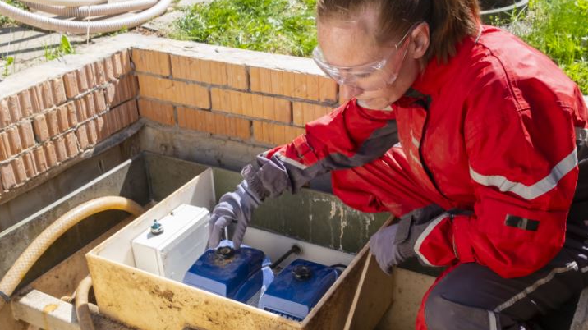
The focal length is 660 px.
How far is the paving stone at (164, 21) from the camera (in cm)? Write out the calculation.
Endpoints: (143, 31), (183, 10)
Actual span ≈ 27.9 cm
Span in pixels = sqrt((183 - 143)^2 + (31 - 10)^2) = 45 px
Distance from the camera = focal length * actual span / span in pixels = 660 * 27.9 / 45 = 409.2 cm
